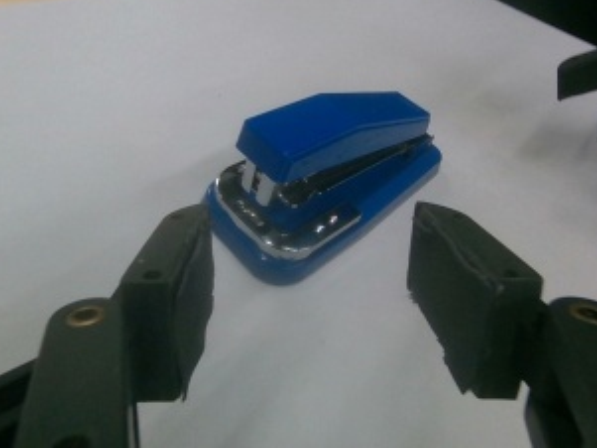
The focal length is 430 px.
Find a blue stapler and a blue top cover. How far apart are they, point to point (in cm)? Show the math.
Blue stapler: pixel (338, 149), depth ≈ 16.1 cm
Blue top cover: pixel (306, 135), depth ≈ 14.9 cm
Gap across the image ≈ 1.3 cm
Depth gap = 16.1 - 14.9 = 1.2 cm
Straight-line distance = sqrt(gap across the image^2 + depth gap^2) = sqrt(1.3^2 + 1.2^2) = 1.8 cm
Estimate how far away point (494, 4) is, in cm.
47.4
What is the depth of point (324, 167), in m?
0.164
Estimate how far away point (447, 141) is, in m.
0.267
